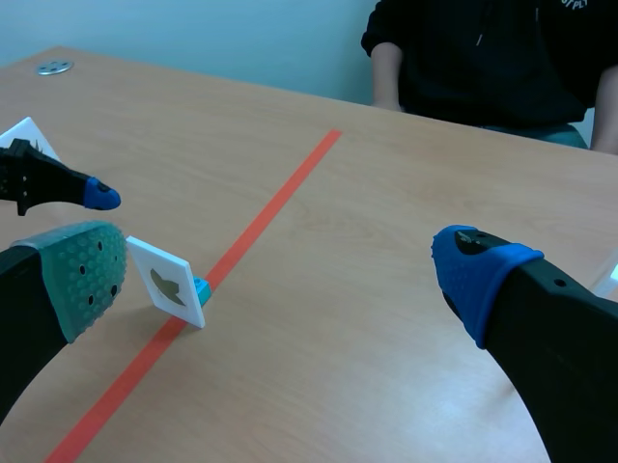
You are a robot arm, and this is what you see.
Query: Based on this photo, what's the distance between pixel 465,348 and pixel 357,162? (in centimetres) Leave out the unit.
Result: 29.6
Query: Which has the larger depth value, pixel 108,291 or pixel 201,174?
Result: pixel 201,174
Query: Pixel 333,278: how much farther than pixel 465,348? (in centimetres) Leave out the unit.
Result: 5.9
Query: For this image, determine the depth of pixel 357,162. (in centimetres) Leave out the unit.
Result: 54.4
